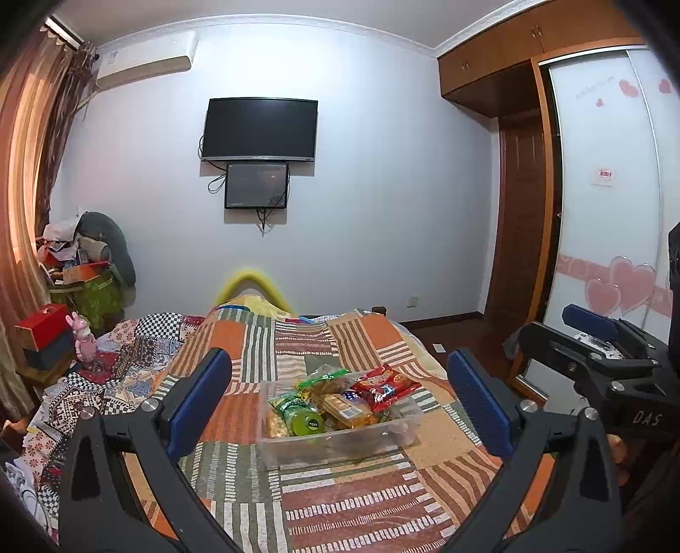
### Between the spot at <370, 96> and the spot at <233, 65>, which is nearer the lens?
In this photo, of the spot at <233, 65> and the spot at <370, 96>, the one closer to the camera is the spot at <233, 65>.

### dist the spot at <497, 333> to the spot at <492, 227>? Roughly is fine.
The spot at <497, 333> and the spot at <492, 227> sit about 3 ft from each other.

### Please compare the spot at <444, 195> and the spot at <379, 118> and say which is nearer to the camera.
Comparing how far the spot at <444, 195> and the spot at <379, 118> are from the camera, the nearer is the spot at <379, 118>.

